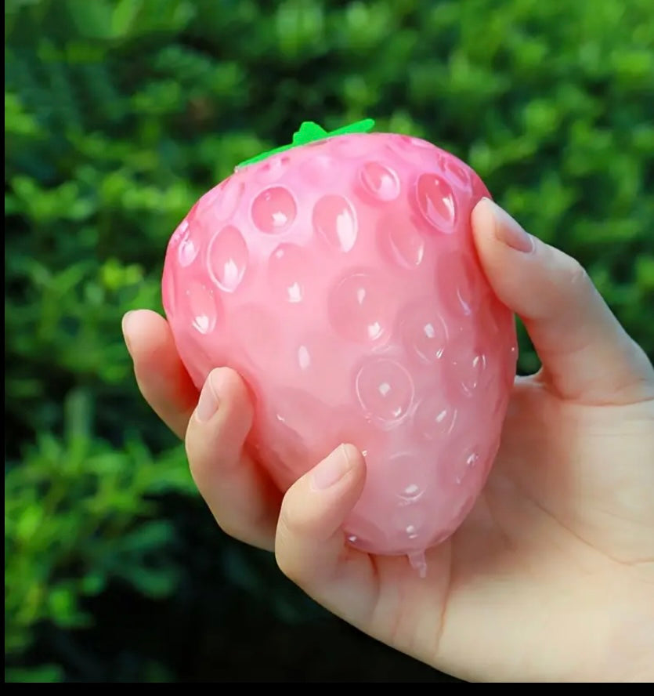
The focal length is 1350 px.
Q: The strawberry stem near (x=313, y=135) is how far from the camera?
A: 27.7 centimetres
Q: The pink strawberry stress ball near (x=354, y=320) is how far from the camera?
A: 25.6 centimetres
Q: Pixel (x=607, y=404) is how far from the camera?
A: 29.8 centimetres
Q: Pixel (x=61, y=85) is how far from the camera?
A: 38.8 centimetres
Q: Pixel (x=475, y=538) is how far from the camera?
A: 30.6 centimetres
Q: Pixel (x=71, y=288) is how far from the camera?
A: 37.2 centimetres
